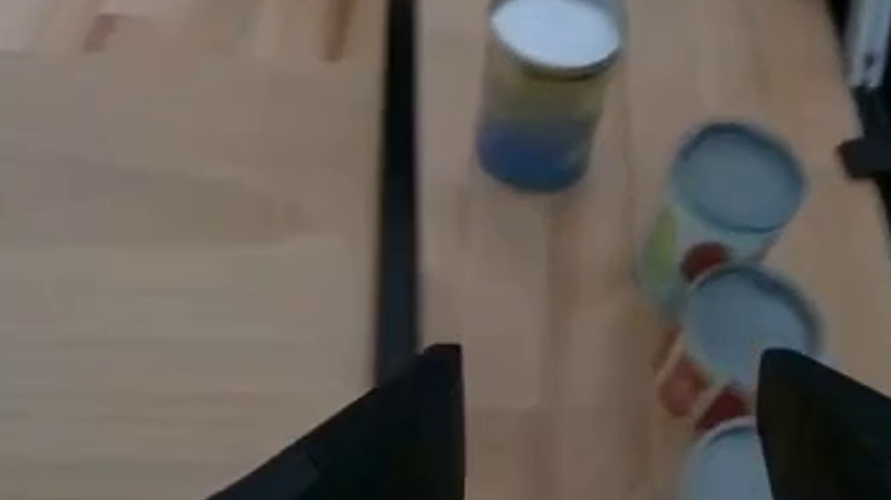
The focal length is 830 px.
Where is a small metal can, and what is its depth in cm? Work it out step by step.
Location: (746, 309)
Edges: (661, 401), (793, 285)
Apparent size = sqrt((793 - 661)^2 + (401 - 285)^2) = 176 px
True size: about 8.3 cm
Distance = focal length * true size / apparent size = 830 * 8.3 / 176 = 39.1 cm
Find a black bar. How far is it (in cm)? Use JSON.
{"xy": [402, 225], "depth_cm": 22.3}
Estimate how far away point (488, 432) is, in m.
0.39
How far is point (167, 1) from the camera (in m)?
0.51
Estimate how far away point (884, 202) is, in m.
0.50
